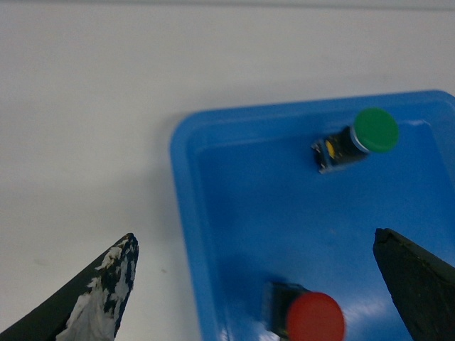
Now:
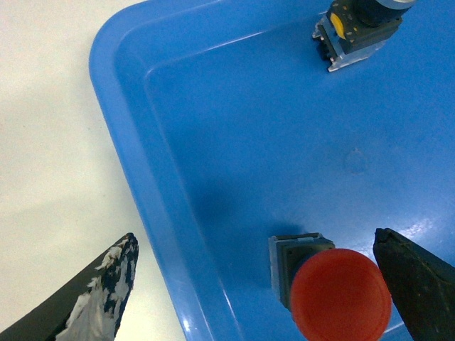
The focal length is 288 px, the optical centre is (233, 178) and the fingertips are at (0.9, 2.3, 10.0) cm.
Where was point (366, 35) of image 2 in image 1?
[346, 159]
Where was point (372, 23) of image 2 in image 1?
[351, 153]
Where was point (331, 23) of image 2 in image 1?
[326, 145]
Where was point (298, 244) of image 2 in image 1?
[288, 288]
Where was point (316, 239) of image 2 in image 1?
[300, 287]
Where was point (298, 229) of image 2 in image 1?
[286, 280]
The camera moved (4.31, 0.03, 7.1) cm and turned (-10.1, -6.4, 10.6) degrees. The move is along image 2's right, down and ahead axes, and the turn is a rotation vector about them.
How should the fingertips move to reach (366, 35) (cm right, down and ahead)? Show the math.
Match in image 1: (346, 159)
Lens distortion: small
Corrected for the turn = (346, 159) rotated by (10.1, 6.4, -10.6) degrees = (379, 79)
Parallax in y = 79 - 35 = 44 px
Pixels from centre = 79 - 178 = -99 px
Depth = (focal length * move down - pixels from centre * move ahead) / parallax = (288 * 0.03 - (-99) * 7.1) / 44 = (8.64 - (-702.9)) / 44 = 711.54 / 44 = 16.2 cm
Right of the camera ≈ 7.6 cm
Down from the camera ≈ -8.2 cm
Offset = (right, down, depth) - fingertips = (7.6, -8.2, 16.2) - (0.9, 2.3, 10.0) = (6.7, -10.5, 6.2) cm
Is that point where the fingertips would close? no
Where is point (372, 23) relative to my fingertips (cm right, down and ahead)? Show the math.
Match in image 1: (351, 153)
Lens distortion: small
Corrected for the turn = (351, 153) rotated by (10.1, 6.4, -10.6) degrees = (384, 71)
Parallax in y = 71 - 23 = 48 px
Pixels from centre = 71 - 178 = -107 px
Depth = (focal length * move down - pixels from centre * move ahead) / parallax = (288 * 0.03 - (-107) * 7.1) / 48 = (8.64 - (-759.7)) / 48 = 768.34 / 48 = 16.0 cm
Right of the camera ≈ 7.8 cm
Down from the camera ≈ -8.8 cm
Offset = (right, down, depth) - fingertips = (7.8, -8.8, 16.0) - (0.9, 2.3, 10.0) = (6.9, -11.1, 6.0) cm
Is that point where the fingertips would close? no
